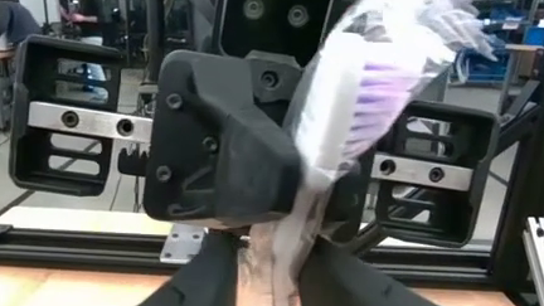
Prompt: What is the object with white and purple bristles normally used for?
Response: It is normally used for brushing teeth.

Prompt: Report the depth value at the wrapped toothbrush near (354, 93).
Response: 7.1 centimetres

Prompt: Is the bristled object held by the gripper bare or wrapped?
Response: Wrapped in clear plastic

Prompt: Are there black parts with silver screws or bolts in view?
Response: Yes, there are black parts fitted with silver screws or bolts.

